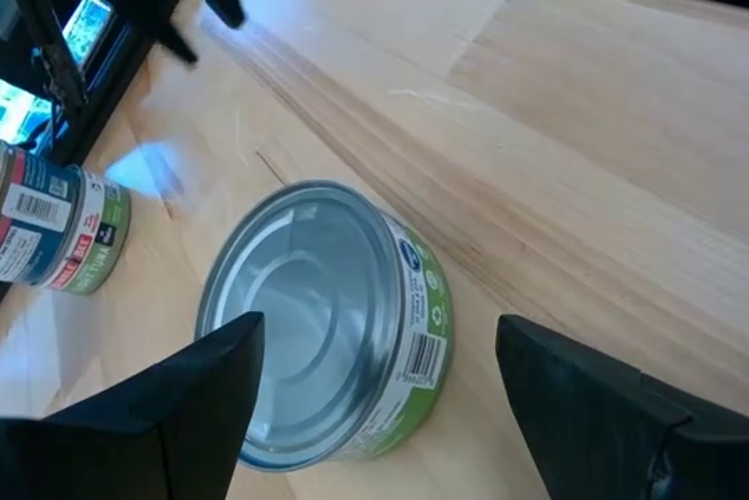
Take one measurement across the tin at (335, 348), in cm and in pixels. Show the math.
Actual size ≈ 8.5 cm
Opposite edges: (280, 192), (373, 455)
Size in pixels = √((373 - 280)² + (455 - 192)²) = 279 px
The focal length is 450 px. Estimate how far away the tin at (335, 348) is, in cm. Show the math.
Distance = focal length · actual size / size in pixels = 450 · 8.5 / 279 = 13.7 cm
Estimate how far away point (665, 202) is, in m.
0.109
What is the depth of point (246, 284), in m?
0.146
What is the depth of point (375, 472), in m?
0.136
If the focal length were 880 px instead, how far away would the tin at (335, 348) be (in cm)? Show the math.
Distance = focal length · actual size / size in pixels = 880 · 8.5 / 279 = 26.8 cm
